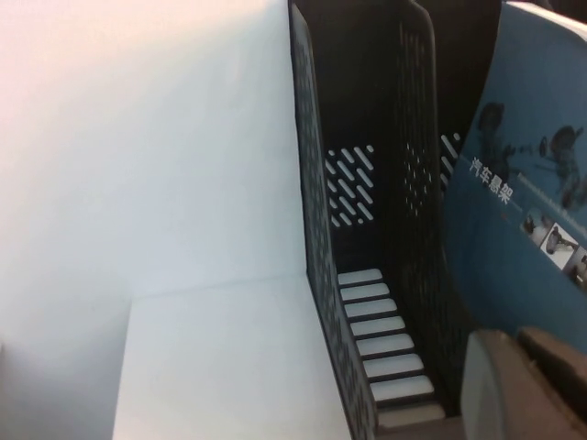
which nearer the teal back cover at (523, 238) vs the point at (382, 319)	teal back cover at (523, 238)
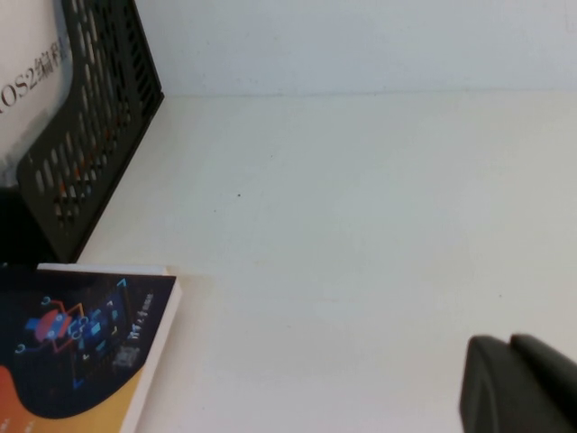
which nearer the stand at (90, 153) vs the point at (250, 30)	stand at (90, 153)
